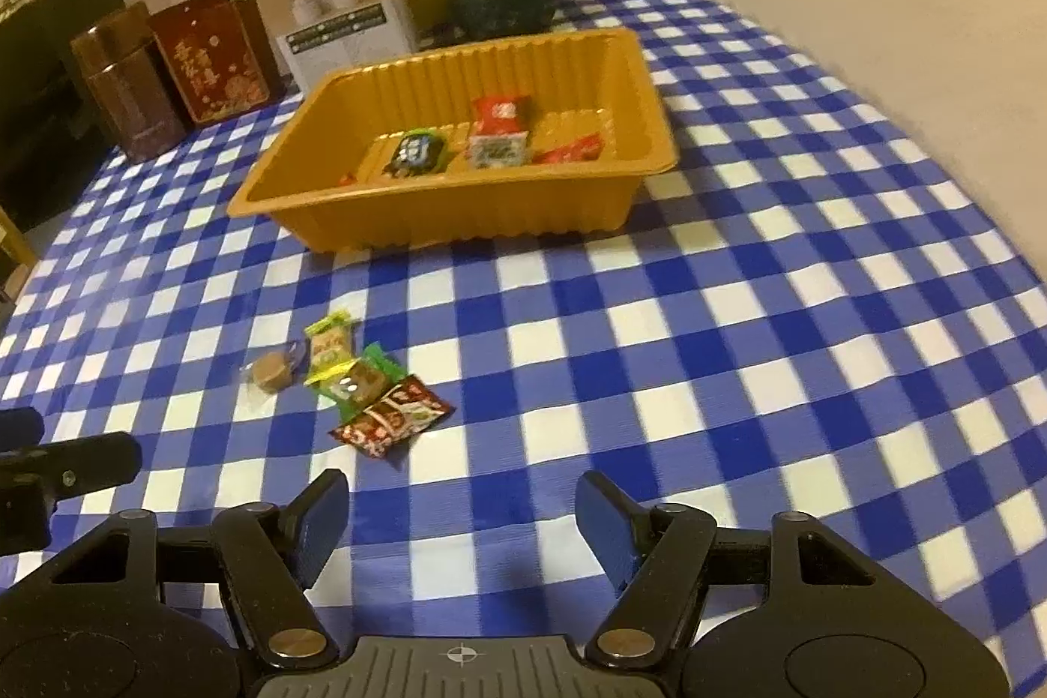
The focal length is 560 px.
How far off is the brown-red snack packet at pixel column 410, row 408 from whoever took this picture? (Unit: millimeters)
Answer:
The camera is 267 millimeters from the brown-red snack packet at pixel column 410, row 408.
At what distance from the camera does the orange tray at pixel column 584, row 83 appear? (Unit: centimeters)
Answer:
Depth: 41.2 centimeters.
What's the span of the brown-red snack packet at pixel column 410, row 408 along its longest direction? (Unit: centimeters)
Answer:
It's about 4.7 centimeters long.
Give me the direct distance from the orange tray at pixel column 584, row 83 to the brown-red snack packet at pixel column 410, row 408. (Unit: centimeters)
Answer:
Around 30.9 centimeters.
